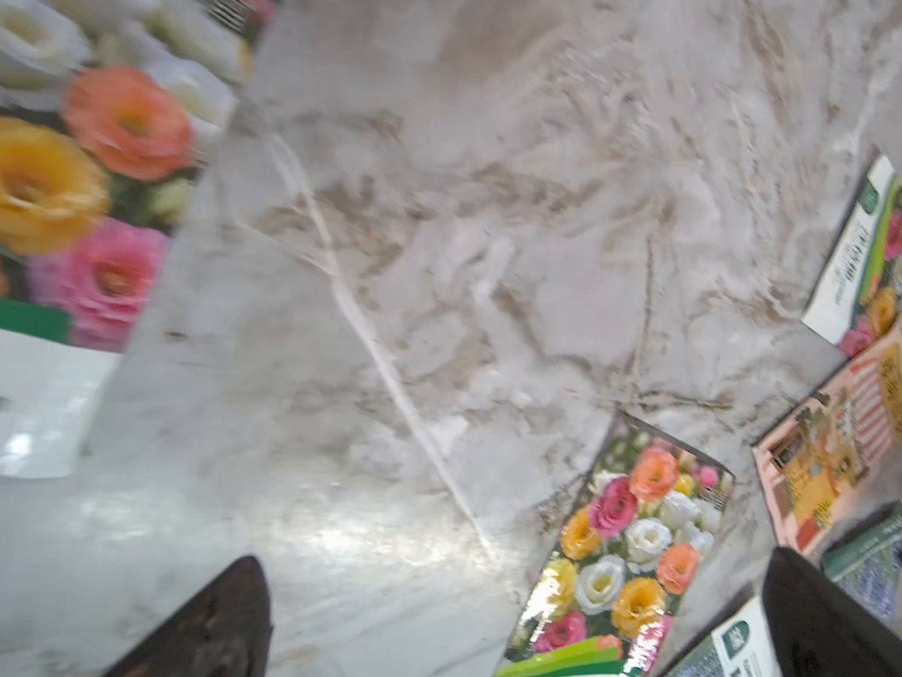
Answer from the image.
To point my fingers straight at the multicoloured-flower seed packet at (43, 18), up or down in my image?
A. down
B. up
B.
Could you work out how far sideways the hand must move to line up with the multicoloured-flower seed packet at (43, 18)?
A. right by 139 mm
B. left by 139 mm
B.
Is the gripper going to be short of the multicoloured-flower seed packet at (43, 18) even after moving 230 mm in the direction it points?
A. Yes
B. No
B.
